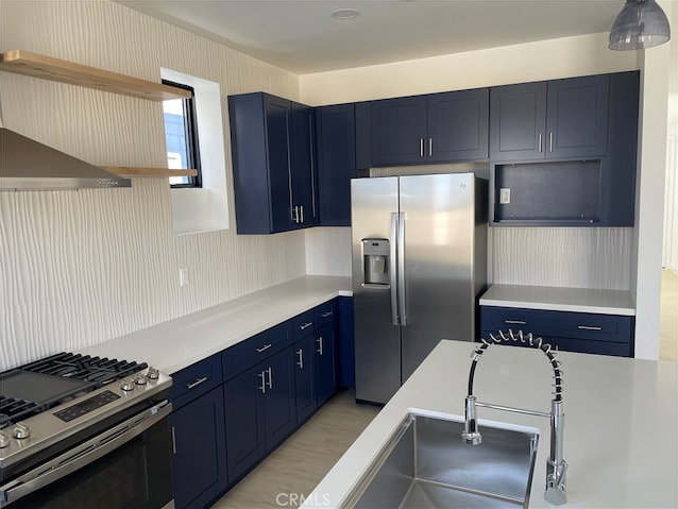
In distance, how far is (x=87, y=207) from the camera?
2.46m

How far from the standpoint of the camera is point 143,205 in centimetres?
280

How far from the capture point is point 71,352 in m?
2.37

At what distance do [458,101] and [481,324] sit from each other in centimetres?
159

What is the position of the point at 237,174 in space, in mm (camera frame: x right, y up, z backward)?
(-720, 566, -3550)

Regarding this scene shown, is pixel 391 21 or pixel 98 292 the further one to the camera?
pixel 391 21

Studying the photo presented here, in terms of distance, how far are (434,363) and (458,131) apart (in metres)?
2.05

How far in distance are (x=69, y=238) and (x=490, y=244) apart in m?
2.89

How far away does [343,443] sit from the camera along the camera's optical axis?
3247mm

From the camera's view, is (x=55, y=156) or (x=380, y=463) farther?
(x=55, y=156)

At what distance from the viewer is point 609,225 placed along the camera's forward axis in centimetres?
331

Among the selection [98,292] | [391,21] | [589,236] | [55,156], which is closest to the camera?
[55,156]

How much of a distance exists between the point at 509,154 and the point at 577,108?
0.50 m

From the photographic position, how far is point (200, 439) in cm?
244

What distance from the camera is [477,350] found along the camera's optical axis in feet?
4.37

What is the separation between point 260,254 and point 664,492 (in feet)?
10.1

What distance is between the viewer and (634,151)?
3.17 m

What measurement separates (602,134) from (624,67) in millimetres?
545

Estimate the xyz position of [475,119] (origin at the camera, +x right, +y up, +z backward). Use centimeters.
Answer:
(97, 96, -355)

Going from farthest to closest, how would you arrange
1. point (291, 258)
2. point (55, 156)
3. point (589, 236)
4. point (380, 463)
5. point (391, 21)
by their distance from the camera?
point (291, 258) → point (589, 236) → point (391, 21) → point (55, 156) → point (380, 463)

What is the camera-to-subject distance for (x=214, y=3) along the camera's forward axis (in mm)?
2663

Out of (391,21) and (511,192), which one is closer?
(391,21)

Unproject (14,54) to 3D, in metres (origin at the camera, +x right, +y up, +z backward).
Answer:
(-1.23, 0.76, -1.89)
